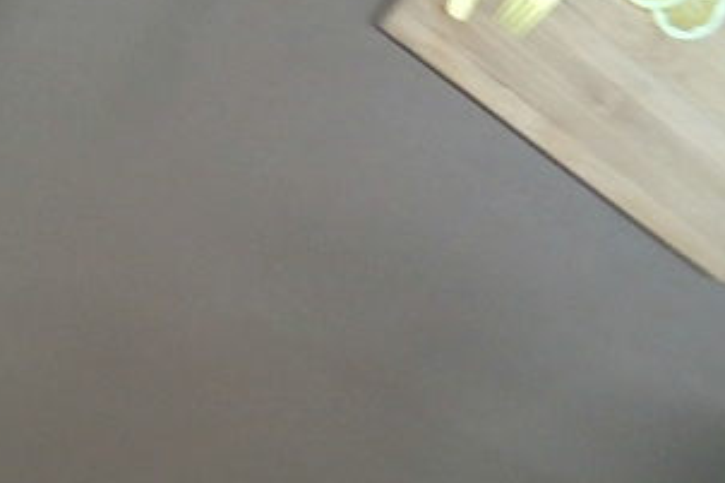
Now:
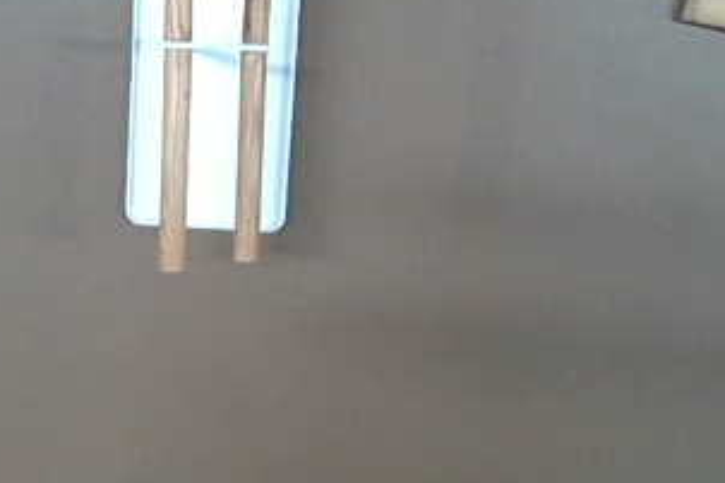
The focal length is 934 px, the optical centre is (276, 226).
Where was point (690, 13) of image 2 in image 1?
[385, 22]
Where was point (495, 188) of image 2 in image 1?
[149, 110]
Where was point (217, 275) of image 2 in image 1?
out of view
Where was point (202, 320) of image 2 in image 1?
out of view
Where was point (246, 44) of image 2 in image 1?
out of view
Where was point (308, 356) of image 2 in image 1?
out of view
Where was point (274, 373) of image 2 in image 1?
out of view
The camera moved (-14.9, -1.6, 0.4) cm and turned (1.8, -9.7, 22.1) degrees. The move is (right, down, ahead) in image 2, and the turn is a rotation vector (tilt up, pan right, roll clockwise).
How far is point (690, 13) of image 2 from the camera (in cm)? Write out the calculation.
Same point in image 1: (385, 22)
Lens distortion: small
Without the rotation = (385, 22) rotated by (-1.8, 9.7, -22.1) degrees = (462, -10)
Disparity in x = 462 - 690 = -228 px
Pixels from centre = 462 - 276 = 186 px
Depth = (focal length * move right - pixels from centre * move ahead) / disparity = (934 * (-14.9) - 186 * 0.4) / (-228) = (-13916.6 - 74.4) / (-228) = -13991 / (-228) = 61.4 cm
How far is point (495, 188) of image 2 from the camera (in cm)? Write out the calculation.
Same point in image 1: (149, 110)
Lens distortion: small
Without the rotation = (149, 110) rotated by (-1.8, 9.7, -22.1) degrees = (276, 166)
Disparity in x = 276 - 495 = -219 px
Pixels from centre = 276 - 276 = 0 px
Depth = (focal length * move right - pixels from centre * move ahead) / disparity = (934 * (-14.9) - 0 * 0.4) / (-219) = (-13916.6 - 0) / (-219) = -13916.6 / (-219) = 63.5 cm
